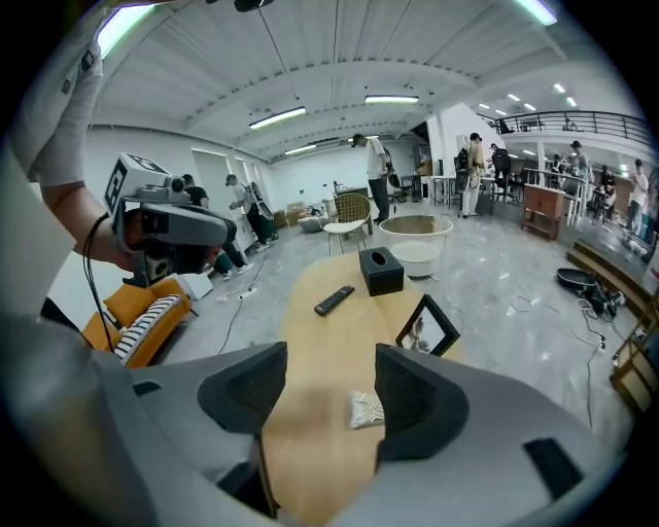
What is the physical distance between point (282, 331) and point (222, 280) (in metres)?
2.210

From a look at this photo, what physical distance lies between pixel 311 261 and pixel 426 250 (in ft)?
4.562

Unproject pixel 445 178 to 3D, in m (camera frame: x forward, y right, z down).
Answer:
(2.929, 2.818, -2.161)

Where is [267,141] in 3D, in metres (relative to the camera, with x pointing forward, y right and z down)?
(3.733, -1.902, -3.827)

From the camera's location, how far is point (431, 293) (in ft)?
3.446

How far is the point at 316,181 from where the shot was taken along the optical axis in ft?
16.635

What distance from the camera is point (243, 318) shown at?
126.8cm

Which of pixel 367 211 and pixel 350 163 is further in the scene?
pixel 350 163

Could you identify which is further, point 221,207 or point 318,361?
point 221,207

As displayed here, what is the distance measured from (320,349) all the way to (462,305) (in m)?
1.078

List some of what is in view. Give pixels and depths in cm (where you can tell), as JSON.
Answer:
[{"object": "packet", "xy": [366, 409]}, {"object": "black tissue box", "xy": [383, 271], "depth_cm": 49.6}]

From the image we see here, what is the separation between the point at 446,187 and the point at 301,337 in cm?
487.6

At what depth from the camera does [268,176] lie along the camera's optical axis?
4991mm

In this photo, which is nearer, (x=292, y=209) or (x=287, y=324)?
(x=287, y=324)

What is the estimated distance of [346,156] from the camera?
185.70 inches

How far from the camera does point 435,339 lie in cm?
23.4

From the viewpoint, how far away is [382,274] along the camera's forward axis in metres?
0.492

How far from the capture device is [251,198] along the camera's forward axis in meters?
2.597
